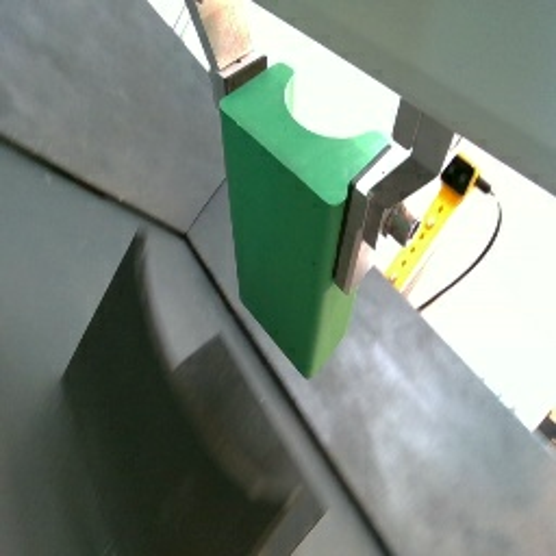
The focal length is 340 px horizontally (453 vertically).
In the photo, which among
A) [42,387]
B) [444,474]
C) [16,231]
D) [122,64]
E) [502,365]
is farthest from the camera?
[502,365]

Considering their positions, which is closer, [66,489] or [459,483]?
[66,489]

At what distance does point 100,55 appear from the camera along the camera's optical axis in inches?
14.48

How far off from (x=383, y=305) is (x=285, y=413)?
0.576ft

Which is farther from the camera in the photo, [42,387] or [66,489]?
[42,387]

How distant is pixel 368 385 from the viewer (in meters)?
0.371

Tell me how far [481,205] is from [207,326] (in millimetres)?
443

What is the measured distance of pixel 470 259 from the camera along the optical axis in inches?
20.01

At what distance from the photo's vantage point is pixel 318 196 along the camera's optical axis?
0.110 meters

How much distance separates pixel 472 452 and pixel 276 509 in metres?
0.316

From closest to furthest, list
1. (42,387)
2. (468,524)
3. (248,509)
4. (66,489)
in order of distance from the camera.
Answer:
(248,509), (66,489), (42,387), (468,524)

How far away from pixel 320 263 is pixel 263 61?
0.222ft

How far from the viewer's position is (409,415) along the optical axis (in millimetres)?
357

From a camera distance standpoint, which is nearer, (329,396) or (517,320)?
(329,396)

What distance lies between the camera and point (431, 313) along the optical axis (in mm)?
521

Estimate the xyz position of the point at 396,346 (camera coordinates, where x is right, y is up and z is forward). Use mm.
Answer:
(148, -59, 403)

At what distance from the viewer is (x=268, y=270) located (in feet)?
0.520

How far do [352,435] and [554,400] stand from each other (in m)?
0.275

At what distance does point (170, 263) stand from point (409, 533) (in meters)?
0.314

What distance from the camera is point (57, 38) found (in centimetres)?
33.0

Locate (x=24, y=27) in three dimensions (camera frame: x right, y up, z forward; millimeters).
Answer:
(-224, 173, 307)

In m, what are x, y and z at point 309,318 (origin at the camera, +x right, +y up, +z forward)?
(0.017, -0.012, 0.150)

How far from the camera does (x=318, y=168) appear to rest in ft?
0.376
